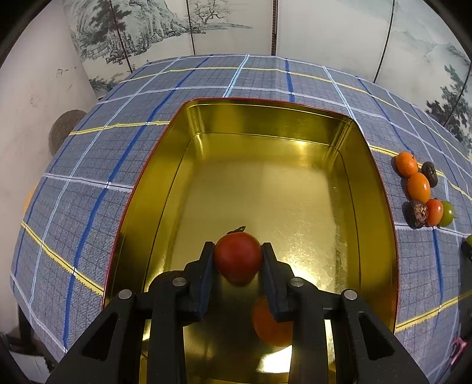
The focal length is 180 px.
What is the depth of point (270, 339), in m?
0.084
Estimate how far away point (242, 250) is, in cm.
10.1
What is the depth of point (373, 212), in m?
0.112
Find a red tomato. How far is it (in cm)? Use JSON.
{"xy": [238, 258], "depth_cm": 10.0}
